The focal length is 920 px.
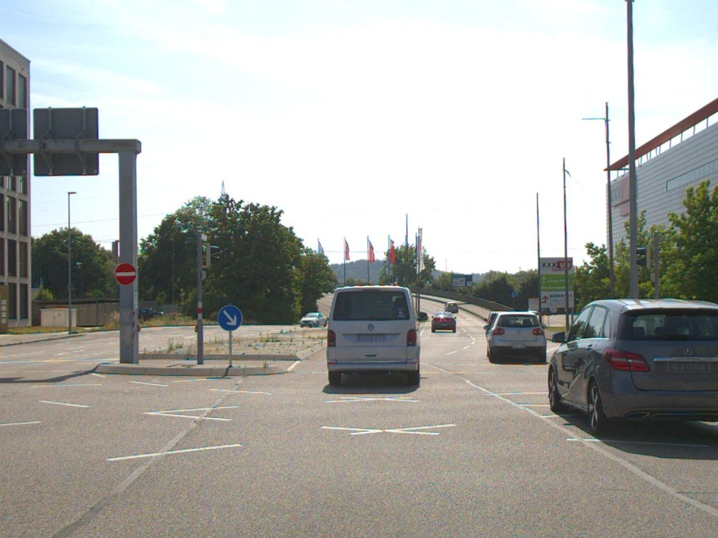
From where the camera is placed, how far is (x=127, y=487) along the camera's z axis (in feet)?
25.2

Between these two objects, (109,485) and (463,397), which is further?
(463,397)

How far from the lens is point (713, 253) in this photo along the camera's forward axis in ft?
149

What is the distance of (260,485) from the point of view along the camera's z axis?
25.0 feet

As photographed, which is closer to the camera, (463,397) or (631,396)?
(631,396)

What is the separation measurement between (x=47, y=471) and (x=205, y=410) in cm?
501

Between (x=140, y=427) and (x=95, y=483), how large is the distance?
12.5 feet

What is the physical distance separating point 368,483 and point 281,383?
1145cm

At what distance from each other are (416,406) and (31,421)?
215 inches

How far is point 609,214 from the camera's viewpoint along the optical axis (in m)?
47.5

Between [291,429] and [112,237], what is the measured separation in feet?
51.5

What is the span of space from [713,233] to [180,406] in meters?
37.6

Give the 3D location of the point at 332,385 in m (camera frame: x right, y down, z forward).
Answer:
(-0.53, 2.21, 18.28)

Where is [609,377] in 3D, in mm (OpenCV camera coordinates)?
(2664, 1103, 9736)

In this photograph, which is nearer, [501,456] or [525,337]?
[501,456]

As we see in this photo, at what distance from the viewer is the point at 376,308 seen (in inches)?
692

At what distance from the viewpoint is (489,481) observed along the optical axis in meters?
7.84

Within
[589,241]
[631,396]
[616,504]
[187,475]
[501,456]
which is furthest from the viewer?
[589,241]

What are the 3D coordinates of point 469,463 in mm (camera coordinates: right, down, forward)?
(1031, 1731, 8559)

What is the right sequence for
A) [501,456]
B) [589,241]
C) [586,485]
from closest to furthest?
[586,485] → [501,456] → [589,241]

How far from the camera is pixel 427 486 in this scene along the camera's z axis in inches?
298

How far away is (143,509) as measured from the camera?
6.86 meters

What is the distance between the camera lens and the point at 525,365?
25196mm
